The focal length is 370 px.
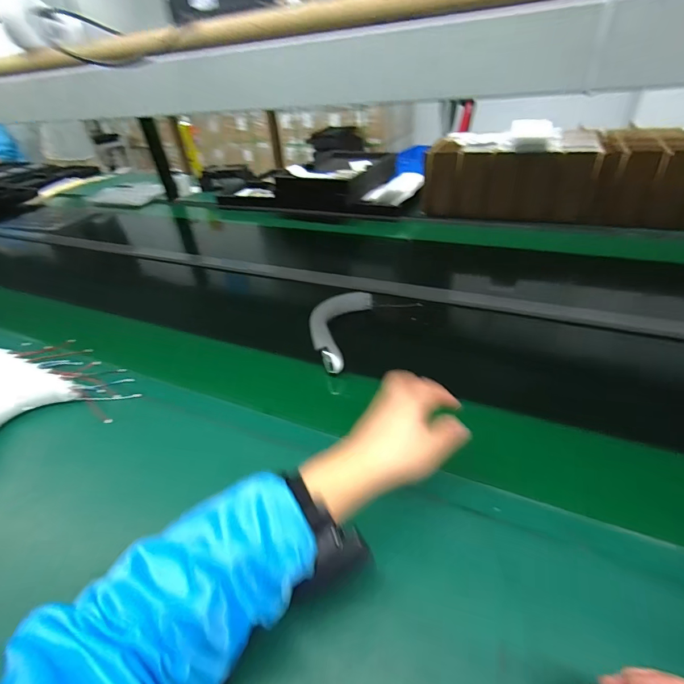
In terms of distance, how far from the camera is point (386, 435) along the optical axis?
362mm

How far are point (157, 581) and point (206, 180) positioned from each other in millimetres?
1808

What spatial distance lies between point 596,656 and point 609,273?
1.099m

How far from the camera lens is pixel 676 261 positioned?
102.5cm

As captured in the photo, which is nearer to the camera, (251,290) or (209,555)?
(209,555)

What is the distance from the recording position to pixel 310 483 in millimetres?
327

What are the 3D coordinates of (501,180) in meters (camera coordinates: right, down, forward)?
(0.465, -0.470, 1.083)

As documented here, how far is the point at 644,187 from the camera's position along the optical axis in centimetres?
95.0

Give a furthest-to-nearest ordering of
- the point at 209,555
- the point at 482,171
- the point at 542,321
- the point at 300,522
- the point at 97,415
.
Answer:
the point at 482,171 → the point at 542,321 → the point at 97,415 → the point at 300,522 → the point at 209,555

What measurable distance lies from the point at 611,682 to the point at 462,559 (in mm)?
136

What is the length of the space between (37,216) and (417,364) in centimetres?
227.4

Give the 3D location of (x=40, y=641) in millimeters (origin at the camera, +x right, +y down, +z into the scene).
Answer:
(-191, 190, 235)

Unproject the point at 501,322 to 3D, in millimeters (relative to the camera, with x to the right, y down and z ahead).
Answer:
(316, -39, 737)

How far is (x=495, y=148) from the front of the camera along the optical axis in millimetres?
1050

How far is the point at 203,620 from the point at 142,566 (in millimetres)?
61

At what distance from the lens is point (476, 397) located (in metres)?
0.792

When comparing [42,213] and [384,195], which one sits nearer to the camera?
[384,195]

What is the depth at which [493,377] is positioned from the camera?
0.766 meters

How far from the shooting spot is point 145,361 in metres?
0.694

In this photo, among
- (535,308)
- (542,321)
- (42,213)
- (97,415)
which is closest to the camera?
(97,415)

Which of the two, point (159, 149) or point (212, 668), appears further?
point (159, 149)

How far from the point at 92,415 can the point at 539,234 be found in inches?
48.04

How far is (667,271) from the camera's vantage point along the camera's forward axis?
1050 millimetres
